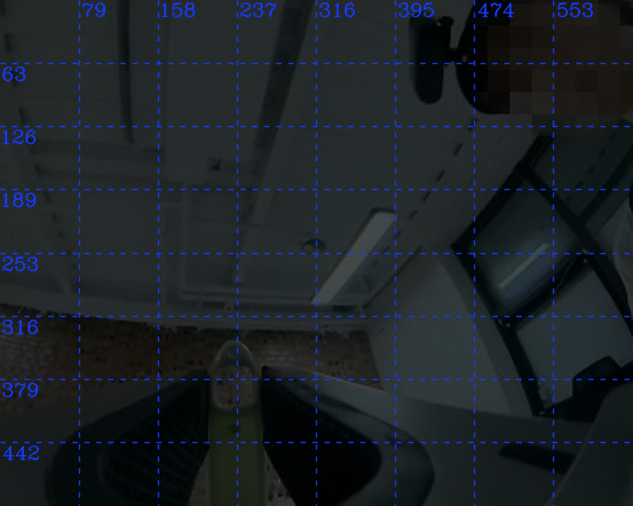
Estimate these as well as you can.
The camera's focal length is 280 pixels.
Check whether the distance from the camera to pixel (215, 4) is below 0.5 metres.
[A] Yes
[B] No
[B] No
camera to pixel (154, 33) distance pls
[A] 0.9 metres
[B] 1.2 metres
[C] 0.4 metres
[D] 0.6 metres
[A] 0.9 metres
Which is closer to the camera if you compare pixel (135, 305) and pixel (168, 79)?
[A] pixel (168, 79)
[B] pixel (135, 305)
[A] pixel (168, 79)
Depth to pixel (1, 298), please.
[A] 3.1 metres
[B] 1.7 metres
[B] 1.7 metres
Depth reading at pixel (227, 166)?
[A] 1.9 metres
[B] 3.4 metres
[A] 1.9 metres
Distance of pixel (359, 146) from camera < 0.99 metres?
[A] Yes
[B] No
[B] No
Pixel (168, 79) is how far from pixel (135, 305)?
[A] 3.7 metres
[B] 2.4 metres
[B] 2.4 metres
